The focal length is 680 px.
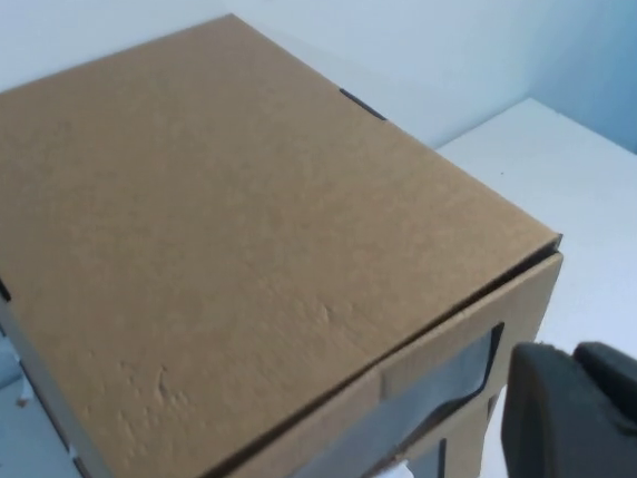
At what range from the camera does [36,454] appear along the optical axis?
62.4 centimetres

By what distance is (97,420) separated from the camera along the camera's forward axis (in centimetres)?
30.8

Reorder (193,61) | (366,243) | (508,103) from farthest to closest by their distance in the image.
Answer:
(508,103) > (193,61) > (366,243)

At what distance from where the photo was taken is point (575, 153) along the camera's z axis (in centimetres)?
86.6

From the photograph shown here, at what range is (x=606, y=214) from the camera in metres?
0.79

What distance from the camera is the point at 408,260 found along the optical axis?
373mm

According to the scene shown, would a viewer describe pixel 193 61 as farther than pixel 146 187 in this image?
Yes

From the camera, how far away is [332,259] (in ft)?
1.23

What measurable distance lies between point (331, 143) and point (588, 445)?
37.9cm

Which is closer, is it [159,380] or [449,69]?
[159,380]

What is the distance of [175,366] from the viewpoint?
328 mm

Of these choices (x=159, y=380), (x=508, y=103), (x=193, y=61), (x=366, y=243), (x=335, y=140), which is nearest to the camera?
(x=159, y=380)

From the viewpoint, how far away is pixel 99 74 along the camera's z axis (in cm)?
52.5

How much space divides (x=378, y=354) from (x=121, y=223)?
176 millimetres

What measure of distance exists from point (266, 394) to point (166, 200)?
0.515 ft

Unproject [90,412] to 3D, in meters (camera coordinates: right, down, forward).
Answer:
(-0.105, 0.080, 0.312)

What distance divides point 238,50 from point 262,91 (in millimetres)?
64

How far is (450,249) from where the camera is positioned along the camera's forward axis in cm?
37.7

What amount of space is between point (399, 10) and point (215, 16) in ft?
0.69

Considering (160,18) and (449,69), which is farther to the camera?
(449,69)

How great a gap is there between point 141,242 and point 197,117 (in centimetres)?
12.6

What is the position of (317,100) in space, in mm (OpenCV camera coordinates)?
(0, -99, 487)

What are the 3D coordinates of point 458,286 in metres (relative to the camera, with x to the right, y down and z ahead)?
(0.074, 0.025, 0.357)
